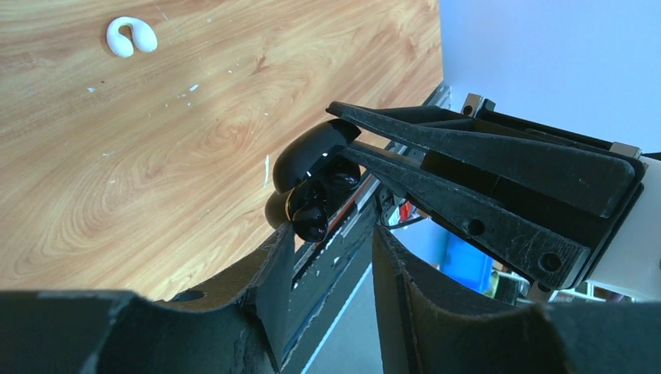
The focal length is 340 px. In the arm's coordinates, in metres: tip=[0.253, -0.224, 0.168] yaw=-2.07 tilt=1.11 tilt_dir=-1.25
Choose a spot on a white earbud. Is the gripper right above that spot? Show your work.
White earbud: pixel (120, 44)
Spot straight below the gripper: (327, 228)
Error right in the image ≈ -0.017 m
Error up in the image ≈ 0.093 m
Image right, in the arm's axes = (cos(yaw), sin(yaw)) = (cos(-2.07), sin(-2.07)) = (-0.479, -0.878)
Image up, in the arm's axes = (-sin(yaw), cos(yaw)) = (0.878, -0.479)
Move = error right × image right + error up × image up = -0.017 × (-0.479, -0.878) + 0.093 × (0.878, -0.479) = (0.090, -0.030) m
New position = tip + move = (0.253, -0.224) + (0.090, -0.030) = (0.343, -0.254) m
Length of the move = √(0.090² + (-0.030)²) = 0.095 m
Lined up (within 0.02 m)? 0.095 ≥ 0.02, so no
